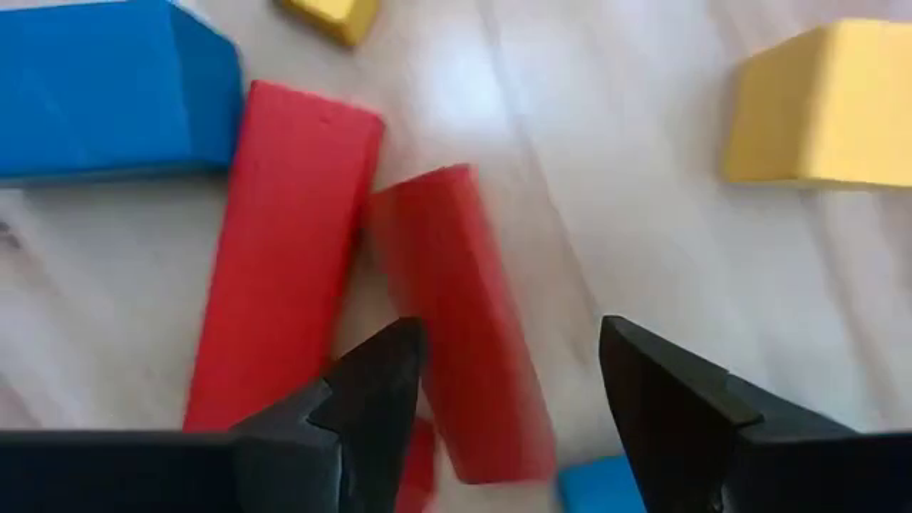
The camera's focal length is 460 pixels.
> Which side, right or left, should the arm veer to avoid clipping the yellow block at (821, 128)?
left
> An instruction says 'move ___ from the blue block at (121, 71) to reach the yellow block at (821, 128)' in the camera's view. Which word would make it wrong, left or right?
left
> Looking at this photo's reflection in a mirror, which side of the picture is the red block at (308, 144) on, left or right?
right
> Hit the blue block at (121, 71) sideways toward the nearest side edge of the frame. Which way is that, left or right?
left
